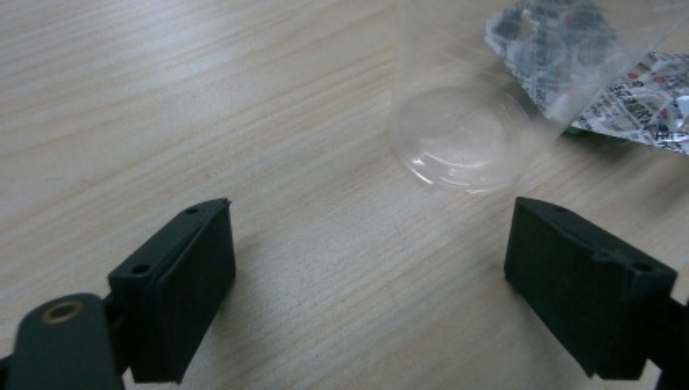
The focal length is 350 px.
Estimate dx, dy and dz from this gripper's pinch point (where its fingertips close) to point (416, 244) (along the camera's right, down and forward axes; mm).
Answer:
(12, 8, -6)

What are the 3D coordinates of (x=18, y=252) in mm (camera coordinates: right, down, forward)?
(-98, 17, 105)

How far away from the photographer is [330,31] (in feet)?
0.504

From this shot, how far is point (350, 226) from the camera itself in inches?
4.34

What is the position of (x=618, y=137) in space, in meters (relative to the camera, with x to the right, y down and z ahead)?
(0.086, -0.018, 0.110)

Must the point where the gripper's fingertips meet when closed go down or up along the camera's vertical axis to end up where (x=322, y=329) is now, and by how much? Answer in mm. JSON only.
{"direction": "down", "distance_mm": 29}

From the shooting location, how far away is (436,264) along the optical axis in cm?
10.5

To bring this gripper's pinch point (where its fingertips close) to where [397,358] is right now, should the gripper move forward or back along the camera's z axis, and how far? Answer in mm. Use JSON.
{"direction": "back", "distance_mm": 21}

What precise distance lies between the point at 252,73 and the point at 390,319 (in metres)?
0.106

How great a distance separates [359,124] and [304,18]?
0.213ft

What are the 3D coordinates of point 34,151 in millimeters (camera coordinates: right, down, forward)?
(-108, -15, 122)

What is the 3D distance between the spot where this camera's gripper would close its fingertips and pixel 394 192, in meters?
0.011

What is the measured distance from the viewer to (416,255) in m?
0.106

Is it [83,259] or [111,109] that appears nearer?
[83,259]

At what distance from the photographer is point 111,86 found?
13.7cm

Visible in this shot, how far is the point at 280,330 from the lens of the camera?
0.314 ft

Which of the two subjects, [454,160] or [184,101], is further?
[184,101]

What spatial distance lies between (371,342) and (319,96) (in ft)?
0.292

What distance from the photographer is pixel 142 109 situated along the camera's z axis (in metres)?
0.131

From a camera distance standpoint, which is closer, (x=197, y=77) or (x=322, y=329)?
(x=322, y=329)

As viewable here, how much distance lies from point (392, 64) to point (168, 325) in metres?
0.123

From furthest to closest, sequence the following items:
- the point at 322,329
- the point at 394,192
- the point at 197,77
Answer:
the point at 197,77 > the point at 394,192 > the point at 322,329

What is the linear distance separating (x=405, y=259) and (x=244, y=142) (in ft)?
0.225

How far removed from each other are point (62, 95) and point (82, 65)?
0.64 inches

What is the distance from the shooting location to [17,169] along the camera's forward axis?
11.8 centimetres

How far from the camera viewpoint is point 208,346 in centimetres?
9.3

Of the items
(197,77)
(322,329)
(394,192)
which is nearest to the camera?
(322,329)
